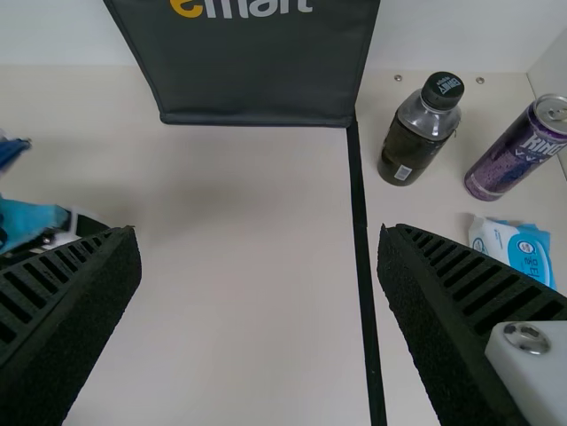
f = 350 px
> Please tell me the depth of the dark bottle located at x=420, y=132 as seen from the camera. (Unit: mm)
Depth: 398 millimeters.
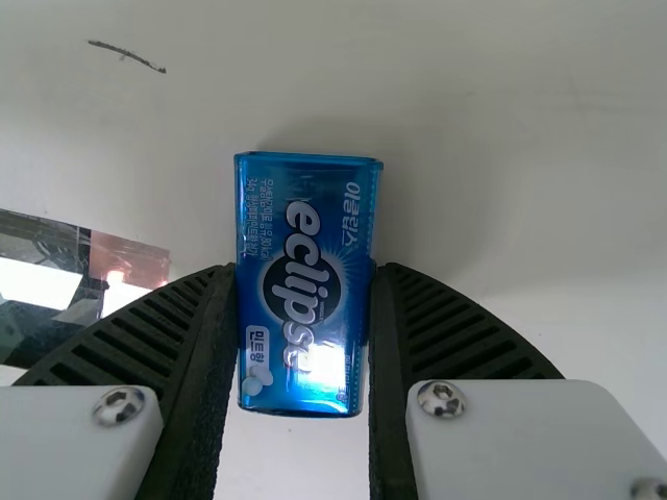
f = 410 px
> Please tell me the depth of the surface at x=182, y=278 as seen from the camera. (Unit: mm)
Depth: 106 millimeters.
